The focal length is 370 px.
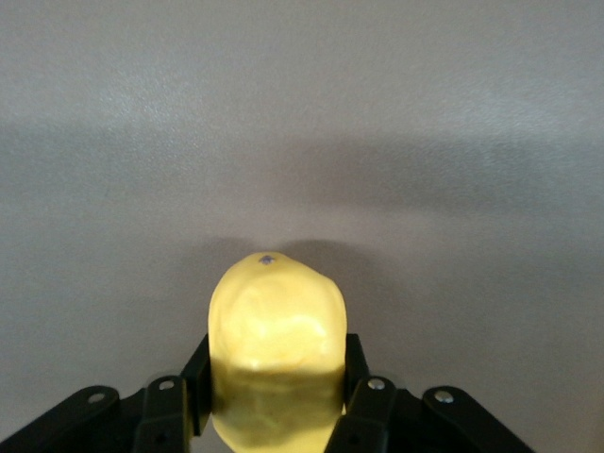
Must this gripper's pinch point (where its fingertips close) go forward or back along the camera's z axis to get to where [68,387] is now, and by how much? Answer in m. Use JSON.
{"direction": "forward", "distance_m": 0.028}

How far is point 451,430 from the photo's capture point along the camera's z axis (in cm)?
9.4

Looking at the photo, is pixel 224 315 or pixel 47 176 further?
pixel 47 176

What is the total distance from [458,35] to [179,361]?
19.9 centimetres

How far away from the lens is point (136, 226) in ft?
0.56

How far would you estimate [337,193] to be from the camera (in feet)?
0.54

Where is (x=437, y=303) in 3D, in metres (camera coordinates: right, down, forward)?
(0.064, 0.035, 0.175)

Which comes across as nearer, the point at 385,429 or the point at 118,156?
the point at 385,429

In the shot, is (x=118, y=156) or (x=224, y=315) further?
(x=118, y=156)

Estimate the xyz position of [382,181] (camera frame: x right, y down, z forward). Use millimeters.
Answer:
(35, -22, 164)

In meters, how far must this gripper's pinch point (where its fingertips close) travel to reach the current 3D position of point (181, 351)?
0.06

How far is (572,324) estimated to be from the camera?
0.17 metres

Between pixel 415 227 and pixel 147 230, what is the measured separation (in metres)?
0.12

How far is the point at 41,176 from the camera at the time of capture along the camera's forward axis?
0.551 ft

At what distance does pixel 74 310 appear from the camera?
182mm

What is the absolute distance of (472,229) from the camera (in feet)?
0.55

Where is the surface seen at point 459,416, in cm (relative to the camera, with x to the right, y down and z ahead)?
(4.2, 5.0, 9.8)

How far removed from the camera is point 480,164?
161 millimetres

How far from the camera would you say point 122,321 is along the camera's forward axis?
183 mm

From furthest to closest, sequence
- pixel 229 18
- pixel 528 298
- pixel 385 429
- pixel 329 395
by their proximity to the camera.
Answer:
1. pixel 528 298
2. pixel 229 18
3. pixel 329 395
4. pixel 385 429

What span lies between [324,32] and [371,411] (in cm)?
14.2

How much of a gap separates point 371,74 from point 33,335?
0.684ft

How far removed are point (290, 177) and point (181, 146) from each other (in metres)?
0.05

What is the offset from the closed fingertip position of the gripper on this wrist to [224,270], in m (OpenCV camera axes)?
(-0.028, -0.043, 0.011)

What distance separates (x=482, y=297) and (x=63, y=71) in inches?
8.50

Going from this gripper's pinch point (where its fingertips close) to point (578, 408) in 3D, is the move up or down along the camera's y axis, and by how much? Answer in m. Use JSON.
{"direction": "down", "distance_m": 0.028}

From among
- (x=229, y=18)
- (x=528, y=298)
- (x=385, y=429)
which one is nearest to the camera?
(x=385, y=429)
